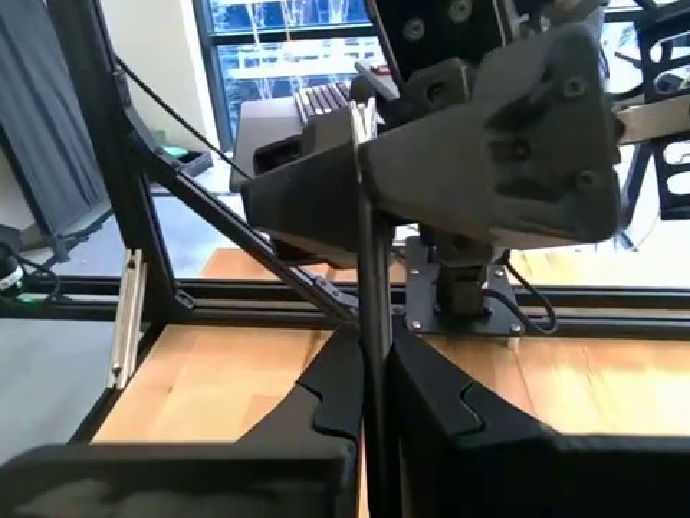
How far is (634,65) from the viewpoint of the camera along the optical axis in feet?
0.465

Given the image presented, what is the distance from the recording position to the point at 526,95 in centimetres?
12.6

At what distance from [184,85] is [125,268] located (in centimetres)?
319.1

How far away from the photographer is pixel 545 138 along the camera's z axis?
4.97 inches

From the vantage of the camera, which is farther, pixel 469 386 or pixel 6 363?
pixel 6 363

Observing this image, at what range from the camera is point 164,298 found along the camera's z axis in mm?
555

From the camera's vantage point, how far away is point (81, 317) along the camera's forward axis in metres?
0.595

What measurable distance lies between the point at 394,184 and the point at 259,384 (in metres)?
0.420

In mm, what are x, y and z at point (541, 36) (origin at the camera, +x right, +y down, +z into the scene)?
(51, -58, 123)

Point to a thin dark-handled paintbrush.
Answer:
(364, 288)

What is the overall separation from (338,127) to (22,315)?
0.621m

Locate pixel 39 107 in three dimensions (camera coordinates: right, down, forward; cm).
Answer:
(-164.2, -81.5, 243.3)

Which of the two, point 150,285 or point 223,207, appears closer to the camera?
point 223,207

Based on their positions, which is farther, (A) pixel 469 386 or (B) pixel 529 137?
(B) pixel 529 137

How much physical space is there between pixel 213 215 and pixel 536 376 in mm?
372

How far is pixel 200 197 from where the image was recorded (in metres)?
0.483

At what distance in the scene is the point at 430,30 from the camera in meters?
0.180

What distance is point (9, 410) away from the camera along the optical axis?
1.474 m
